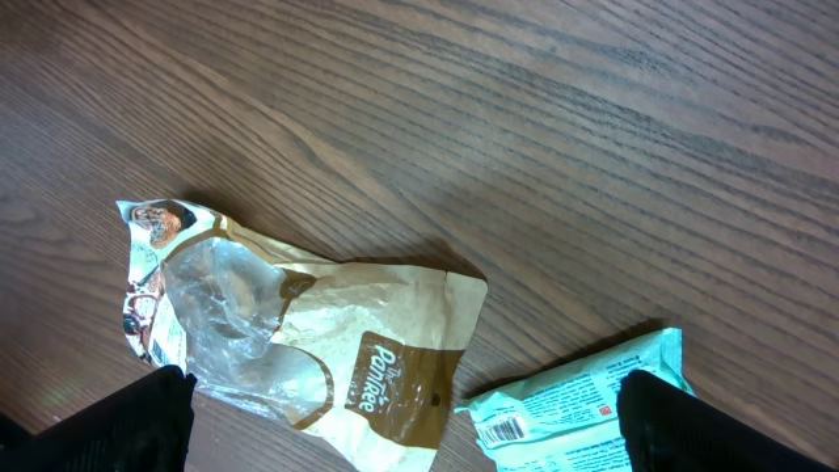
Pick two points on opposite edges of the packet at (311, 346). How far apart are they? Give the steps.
Real size ≈ 21.7 cm
Endpoints: (126, 297), (450, 383)
Size in the image = √((450 - 126)² + (383 - 297)²) = 335 px
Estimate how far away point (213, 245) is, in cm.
24.8
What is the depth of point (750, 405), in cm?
22.4
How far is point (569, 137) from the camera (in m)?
0.217
